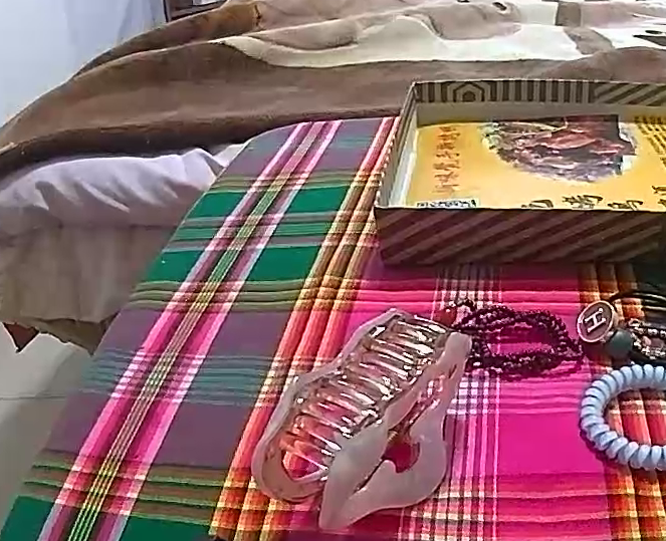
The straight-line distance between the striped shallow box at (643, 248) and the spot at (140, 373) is 26.3 centimeters.
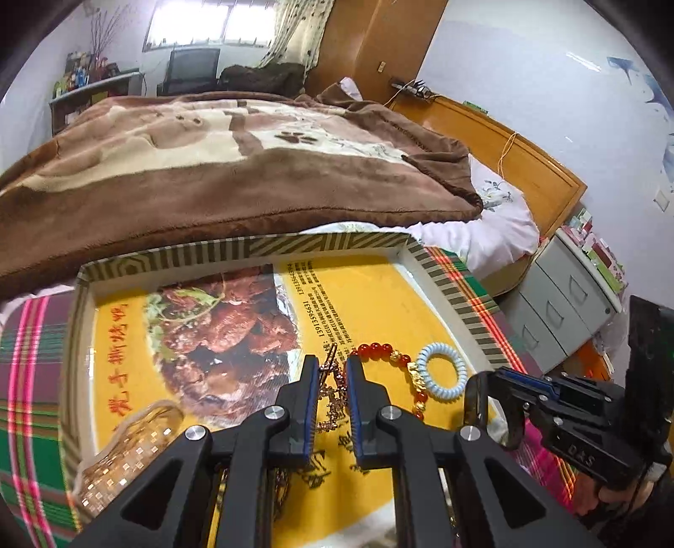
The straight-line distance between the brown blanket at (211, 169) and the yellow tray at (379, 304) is 41.0 centimeters.
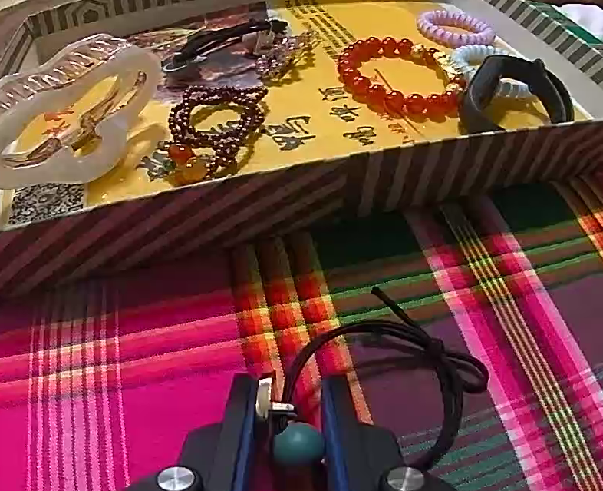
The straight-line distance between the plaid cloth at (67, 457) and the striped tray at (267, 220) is 9.8 centimeters.
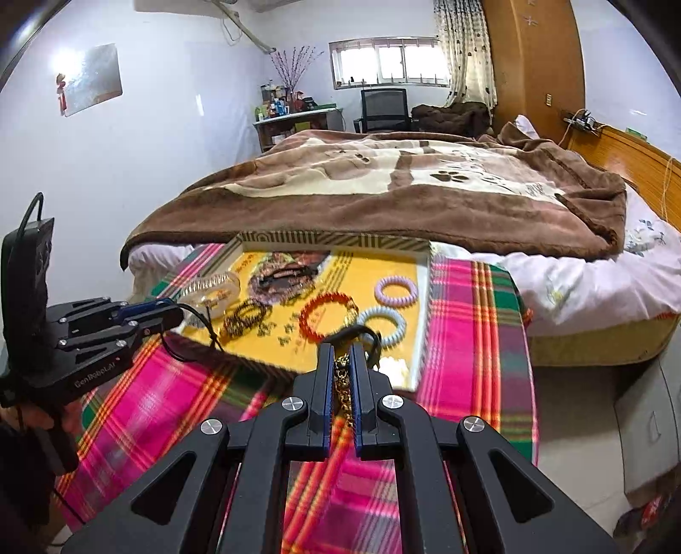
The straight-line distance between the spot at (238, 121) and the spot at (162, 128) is 83.4 centimeters.
